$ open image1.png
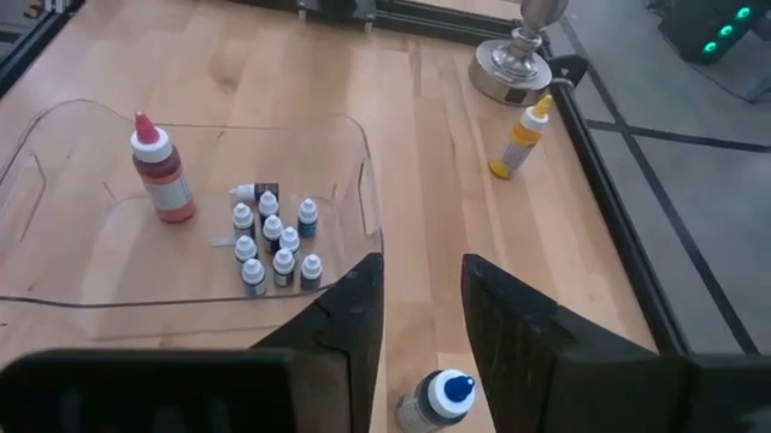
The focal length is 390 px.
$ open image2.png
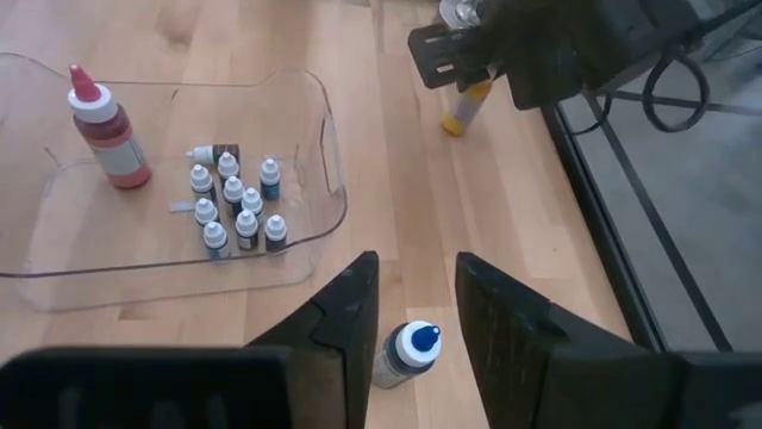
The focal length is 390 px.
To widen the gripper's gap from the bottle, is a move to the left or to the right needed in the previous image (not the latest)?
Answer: right
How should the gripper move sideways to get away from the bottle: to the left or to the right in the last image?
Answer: right
